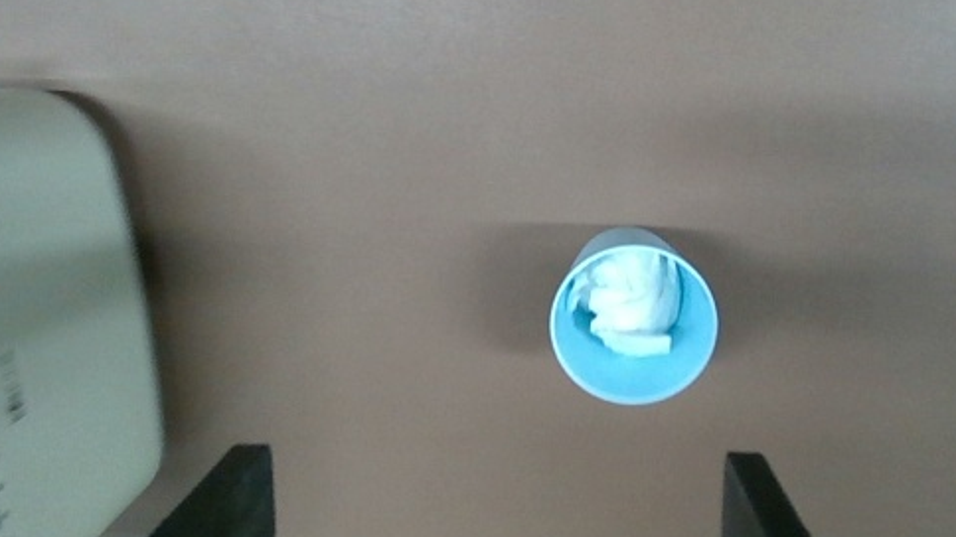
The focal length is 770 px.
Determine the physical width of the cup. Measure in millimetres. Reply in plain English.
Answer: I'd estimate 83 mm.
